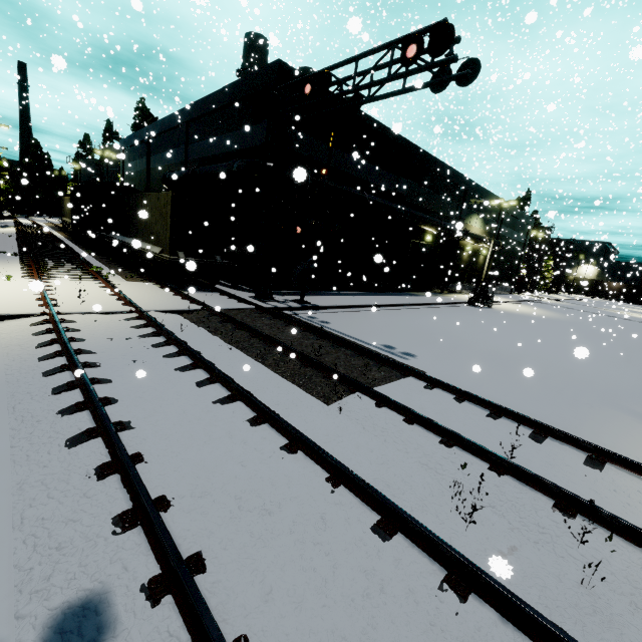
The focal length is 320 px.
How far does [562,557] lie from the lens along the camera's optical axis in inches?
143

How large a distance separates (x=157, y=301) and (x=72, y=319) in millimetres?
3277

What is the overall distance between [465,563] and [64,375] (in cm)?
669

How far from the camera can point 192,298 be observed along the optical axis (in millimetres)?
12508

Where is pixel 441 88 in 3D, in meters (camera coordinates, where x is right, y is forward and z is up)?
(3.54, 9.40, 6.80)

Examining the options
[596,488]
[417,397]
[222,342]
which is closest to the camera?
[596,488]

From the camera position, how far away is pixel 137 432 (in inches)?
177

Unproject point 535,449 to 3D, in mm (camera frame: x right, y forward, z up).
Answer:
(3813, 5715, -2295)

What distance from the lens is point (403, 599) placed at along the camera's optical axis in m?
2.84

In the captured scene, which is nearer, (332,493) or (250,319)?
(332,493)

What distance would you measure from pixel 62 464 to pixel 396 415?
5103 mm

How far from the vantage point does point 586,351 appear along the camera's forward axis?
4129 mm

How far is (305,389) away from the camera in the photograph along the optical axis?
6988mm

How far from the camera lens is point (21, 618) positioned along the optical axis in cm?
240

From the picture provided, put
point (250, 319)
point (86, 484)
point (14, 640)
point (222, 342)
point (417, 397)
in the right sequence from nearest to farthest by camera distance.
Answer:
1. point (14, 640)
2. point (86, 484)
3. point (417, 397)
4. point (222, 342)
5. point (250, 319)

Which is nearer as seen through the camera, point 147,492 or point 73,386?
point 147,492

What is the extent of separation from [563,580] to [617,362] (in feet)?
50.5

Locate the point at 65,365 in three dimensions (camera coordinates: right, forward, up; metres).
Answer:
(-4.71, 5.93, -0.82)

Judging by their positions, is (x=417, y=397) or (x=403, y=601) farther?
(x=417, y=397)

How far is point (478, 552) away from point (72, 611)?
3.70m

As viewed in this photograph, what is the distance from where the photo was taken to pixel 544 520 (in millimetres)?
4078

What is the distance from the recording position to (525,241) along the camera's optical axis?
46.1 meters

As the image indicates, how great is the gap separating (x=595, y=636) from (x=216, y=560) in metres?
3.33
